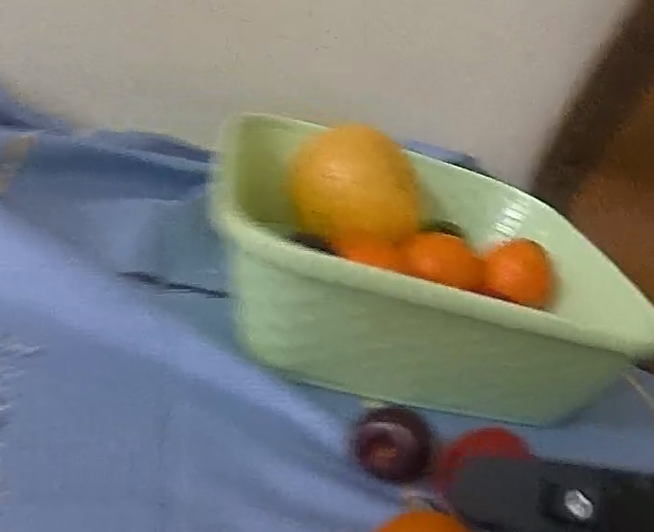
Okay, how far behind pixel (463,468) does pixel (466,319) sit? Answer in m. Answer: 0.045
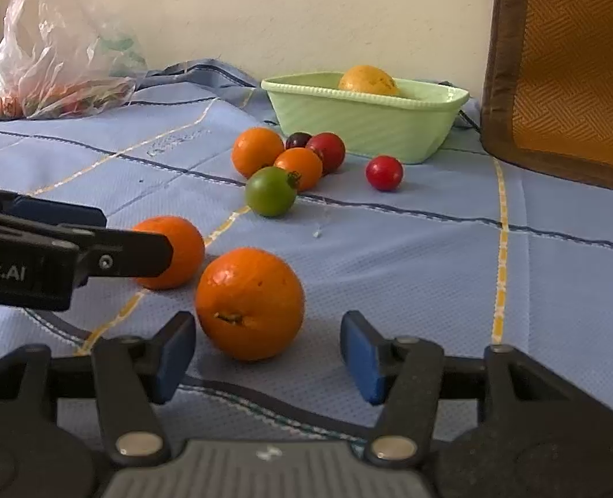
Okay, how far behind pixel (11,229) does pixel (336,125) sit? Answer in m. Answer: 0.239
